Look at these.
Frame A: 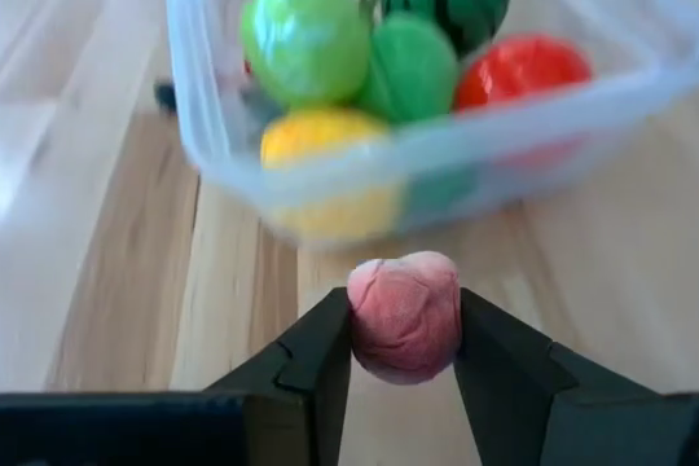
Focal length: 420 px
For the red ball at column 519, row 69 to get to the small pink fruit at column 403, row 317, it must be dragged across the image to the left.
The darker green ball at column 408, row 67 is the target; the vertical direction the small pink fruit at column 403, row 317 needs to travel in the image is up.
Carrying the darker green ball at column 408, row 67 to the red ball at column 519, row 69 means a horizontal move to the right in the frame.
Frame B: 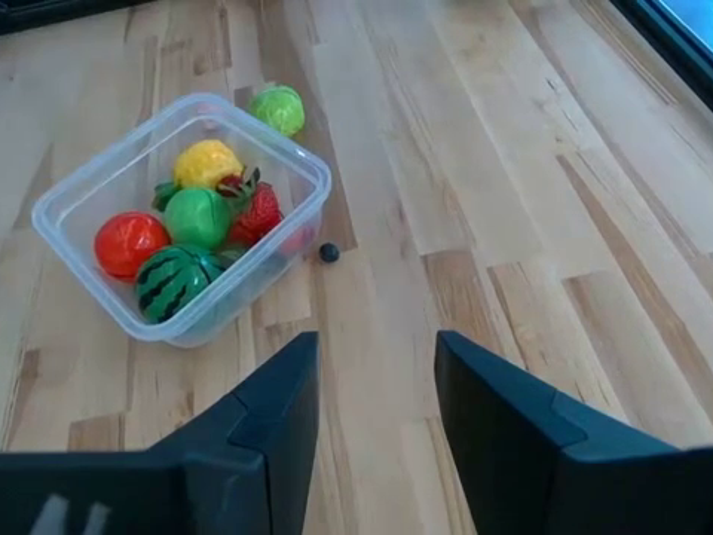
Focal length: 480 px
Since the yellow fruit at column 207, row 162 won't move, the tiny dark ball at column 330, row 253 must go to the left in the image to meet it.
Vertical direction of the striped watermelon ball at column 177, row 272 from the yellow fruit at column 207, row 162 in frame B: down
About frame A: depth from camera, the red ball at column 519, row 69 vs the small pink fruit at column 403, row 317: farther
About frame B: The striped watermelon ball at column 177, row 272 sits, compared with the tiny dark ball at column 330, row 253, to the left in the photo.
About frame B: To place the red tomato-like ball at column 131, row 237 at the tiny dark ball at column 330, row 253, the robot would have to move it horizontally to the right in the image.
